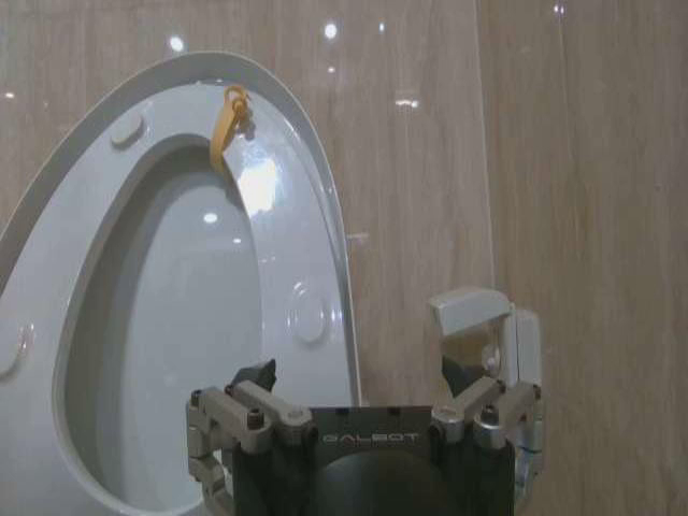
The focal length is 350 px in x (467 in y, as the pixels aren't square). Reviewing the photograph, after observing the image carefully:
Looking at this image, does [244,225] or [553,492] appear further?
[553,492]

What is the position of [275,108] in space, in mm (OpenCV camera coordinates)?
(-88, -144, 433)

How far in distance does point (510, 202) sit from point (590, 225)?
0.529 ft

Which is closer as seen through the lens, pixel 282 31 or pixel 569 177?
pixel 569 177

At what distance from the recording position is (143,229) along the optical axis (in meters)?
0.395

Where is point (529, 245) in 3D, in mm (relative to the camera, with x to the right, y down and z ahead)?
(321, -22, 612)

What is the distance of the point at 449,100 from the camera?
66.0cm

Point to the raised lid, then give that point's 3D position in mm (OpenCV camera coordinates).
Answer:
(184, 323), at (-180, 50, 386)

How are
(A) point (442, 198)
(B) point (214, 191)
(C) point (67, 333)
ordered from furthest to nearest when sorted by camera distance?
(A) point (442, 198) > (B) point (214, 191) > (C) point (67, 333)

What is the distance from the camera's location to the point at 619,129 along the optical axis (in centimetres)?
42.2

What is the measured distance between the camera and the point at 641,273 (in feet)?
1.308

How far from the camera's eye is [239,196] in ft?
1.315

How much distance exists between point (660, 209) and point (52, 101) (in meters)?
0.995

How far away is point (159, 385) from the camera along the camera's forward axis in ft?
1.234

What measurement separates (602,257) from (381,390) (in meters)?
0.362

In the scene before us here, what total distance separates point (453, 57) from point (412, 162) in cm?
17.8

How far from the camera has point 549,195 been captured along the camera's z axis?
0.577 m

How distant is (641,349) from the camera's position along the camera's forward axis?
1.326ft
